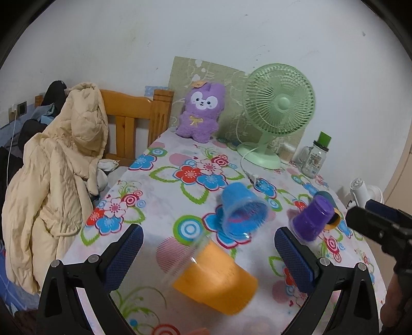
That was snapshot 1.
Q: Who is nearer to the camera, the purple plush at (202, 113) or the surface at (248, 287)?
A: It looks like the surface at (248, 287) is nearer.
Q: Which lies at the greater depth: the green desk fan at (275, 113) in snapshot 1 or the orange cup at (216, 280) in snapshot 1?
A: The green desk fan is the more distant one.
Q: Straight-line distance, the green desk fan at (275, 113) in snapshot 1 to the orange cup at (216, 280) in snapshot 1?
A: They're about 402 millimetres apart.
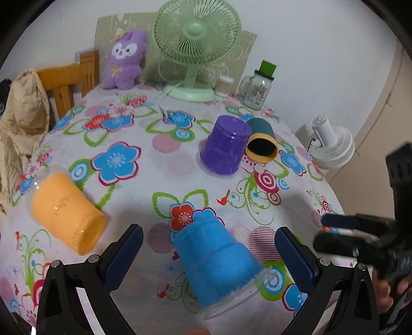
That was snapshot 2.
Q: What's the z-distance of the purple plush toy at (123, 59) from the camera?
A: The purple plush toy at (123, 59) sits about 330 millimetres away.
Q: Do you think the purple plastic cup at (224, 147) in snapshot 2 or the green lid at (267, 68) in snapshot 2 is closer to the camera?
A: It's the purple plastic cup.
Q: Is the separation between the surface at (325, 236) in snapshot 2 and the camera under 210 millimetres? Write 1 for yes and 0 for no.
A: 1
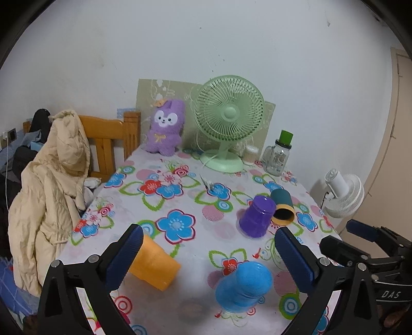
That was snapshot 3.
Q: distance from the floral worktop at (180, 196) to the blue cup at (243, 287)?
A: The distance is about 291 millimetres.
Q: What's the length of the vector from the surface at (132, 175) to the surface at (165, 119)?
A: Looks like 247 millimetres.
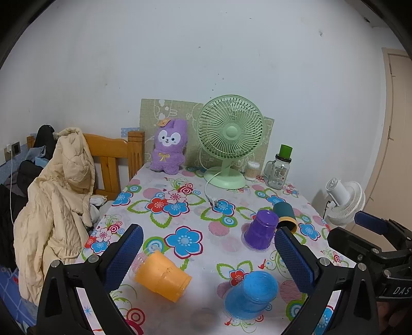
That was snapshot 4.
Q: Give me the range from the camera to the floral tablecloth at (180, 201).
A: Close to 466 millimetres.
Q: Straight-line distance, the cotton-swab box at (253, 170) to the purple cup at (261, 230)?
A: Straight line: 397 millimetres.
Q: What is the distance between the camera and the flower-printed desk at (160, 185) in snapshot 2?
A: It's about 214 millimetres away.
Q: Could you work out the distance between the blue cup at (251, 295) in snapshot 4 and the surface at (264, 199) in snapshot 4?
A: The distance is about 431 millimetres.
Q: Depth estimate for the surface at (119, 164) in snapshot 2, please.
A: The surface at (119, 164) in snapshot 2 sits about 218 millimetres away.
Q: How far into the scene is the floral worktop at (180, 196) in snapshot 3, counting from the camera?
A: Roughly 407 millimetres from the viewpoint.
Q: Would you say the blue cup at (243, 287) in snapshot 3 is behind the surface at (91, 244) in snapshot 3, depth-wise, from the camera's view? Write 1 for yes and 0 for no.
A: 0
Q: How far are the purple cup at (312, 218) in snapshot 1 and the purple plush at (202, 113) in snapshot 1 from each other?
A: Close to 434 millimetres.
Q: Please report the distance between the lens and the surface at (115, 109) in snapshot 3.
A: It's 574 millimetres away.
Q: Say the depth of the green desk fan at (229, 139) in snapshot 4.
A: 467 millimetres.
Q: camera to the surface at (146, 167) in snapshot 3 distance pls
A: Depth: 495 millimetres.
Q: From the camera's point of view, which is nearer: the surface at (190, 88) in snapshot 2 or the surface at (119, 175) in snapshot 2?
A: Closer: the surface at (119, 175) in snapshot 2
